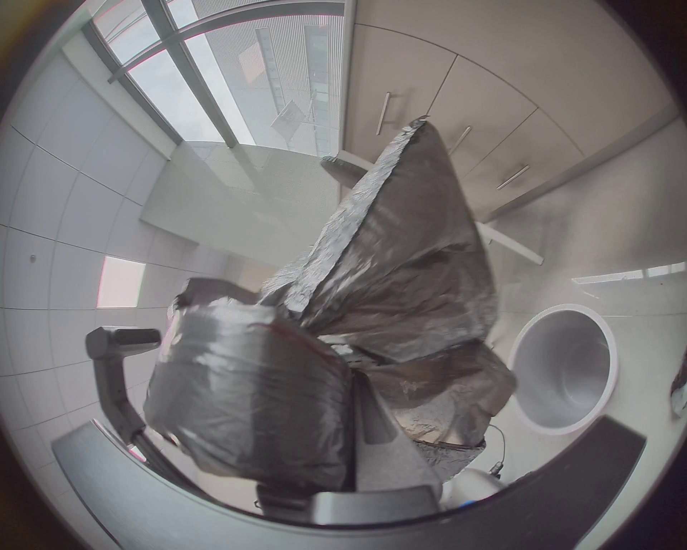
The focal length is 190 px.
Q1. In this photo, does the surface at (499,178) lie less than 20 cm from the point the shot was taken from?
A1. No

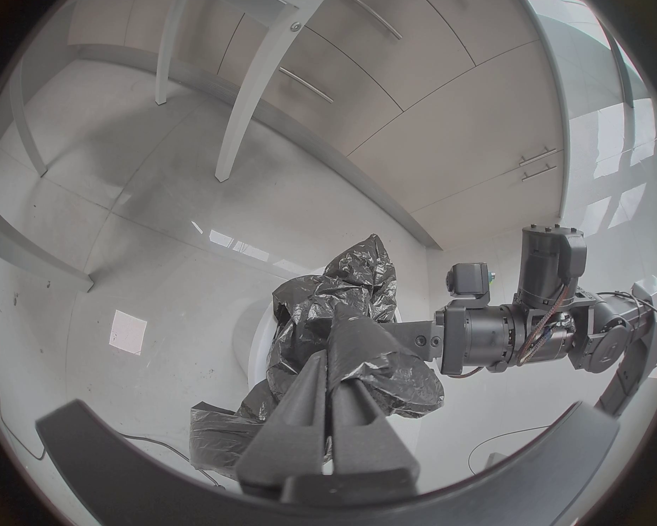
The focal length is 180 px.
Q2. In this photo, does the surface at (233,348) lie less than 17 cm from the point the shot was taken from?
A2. No

